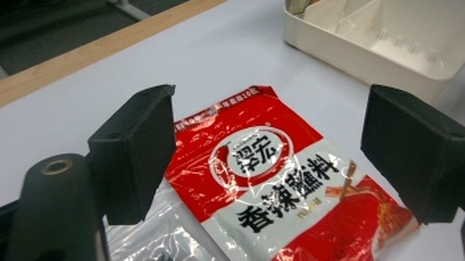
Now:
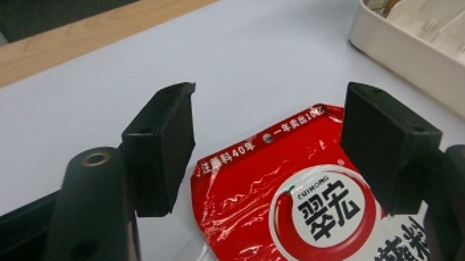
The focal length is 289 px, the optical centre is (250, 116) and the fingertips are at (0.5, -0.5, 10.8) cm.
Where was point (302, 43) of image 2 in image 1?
[247, 45]
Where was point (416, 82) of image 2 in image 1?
[335, 64]
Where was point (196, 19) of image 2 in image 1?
[164, 37]
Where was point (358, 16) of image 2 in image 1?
[285, 20]
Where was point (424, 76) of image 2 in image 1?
[338, 58]
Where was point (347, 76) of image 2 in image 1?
[282, 65]
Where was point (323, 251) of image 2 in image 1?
[249, 179]
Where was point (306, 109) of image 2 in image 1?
[244, 90]
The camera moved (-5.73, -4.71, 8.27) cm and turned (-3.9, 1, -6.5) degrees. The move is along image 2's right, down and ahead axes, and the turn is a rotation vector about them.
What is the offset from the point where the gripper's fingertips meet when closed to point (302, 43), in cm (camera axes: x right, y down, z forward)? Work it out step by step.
Same point in image 1: (247, 45)
Lens distortion: small
Corrected for the turn = (247, 45) rotated by (3.9, -1, 6.5) degrees = (251, 24)
Parallax in x = 251 − 302 = -51 px
Pixels from centre = 251 − 250 = 1 px
Depth = (focal length × move right − pixels from centre × move ahead) / parallax = (289 × (-5.73) − 1 × 8.27) / (-51) = (-1655.97 − 8.27) / (-51) = -1664.24 / (-51) = 32.6 cm
Right of the camera = (x − centre x) × depth / focal length = (302 − 250) × 32.6 / 289 = 5.9 cm
Down from the camera = (y − centre y) × depth / focal length = (43 − 116) × 32.6 / 289 = -8.2 cm
From the fingertips = (right, down, depth) − fingertips = (5.9, -8.2, 32.6) − (0.5, -0.5, 10.8) = (5.4, -7.7, 21.8) cm
Between the fingers? no
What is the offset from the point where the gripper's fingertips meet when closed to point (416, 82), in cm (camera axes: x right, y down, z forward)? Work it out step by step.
Same point in image 1: (335, 64)
Lens distortion: small
Corrected for the turn = (335, 64) rotated by (3.9, -1, 6.5) degrees = (337, 54)
Parallax in x = 337 − 416 = -79 px
Pixels from centre = 337 − 250 = 87 px
Depth = (focal length × move right − pixels from centre × move ahead) / parallax = (289 × (-5.73) − 87 × 8.27) / (-79) = (-1655.97 − 719.49) / (-79) = -2375.46 / (-79) = 30.1 cm
Right of the camera ≈ 17.5 cm
Down from the camera ≈ -3.6 cm
From the fingertips = (right, down, depth) − fingertips = (17.5, -3.6, 30.1) − (0.5, -0.5, 10.8) = (17.0, -3.1, 19.3) cm
Between the fingers? no
